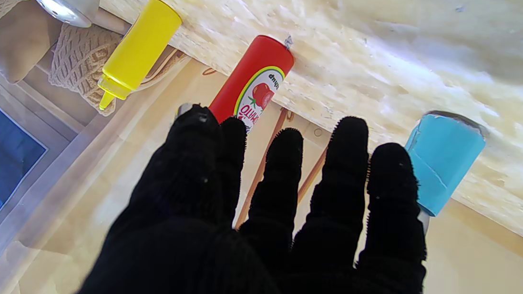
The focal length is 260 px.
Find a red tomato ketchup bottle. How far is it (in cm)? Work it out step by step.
Position in the image: (244, 97)
Opposite edges: (233, 71), (272, 97)
Size in the image = √((272 - 233)² + (97 - 71)²) = 47 px
Actual size ≈ 4.4 cm
Depth = focal length · actual size / size in the image = 260 · 4.4 / 47 = 24.3 cm
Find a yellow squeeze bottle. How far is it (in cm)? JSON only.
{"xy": [129, 64], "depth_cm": 32.2}
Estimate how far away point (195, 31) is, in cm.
35.6
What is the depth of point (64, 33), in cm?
60.5
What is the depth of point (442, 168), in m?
0.182
